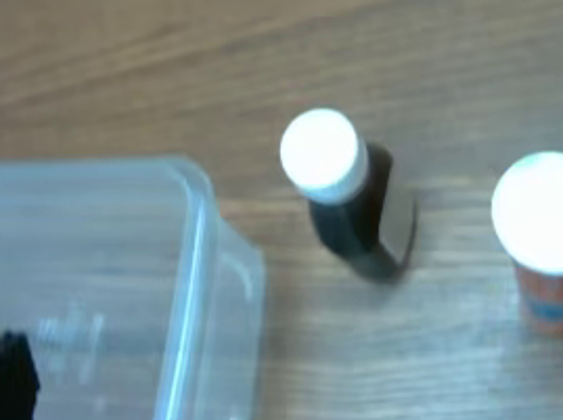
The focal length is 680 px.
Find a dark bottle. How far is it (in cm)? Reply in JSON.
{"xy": [338, 166], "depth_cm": 24.7}
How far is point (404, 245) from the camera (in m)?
0.328
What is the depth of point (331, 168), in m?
0.247
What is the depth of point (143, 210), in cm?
39.1
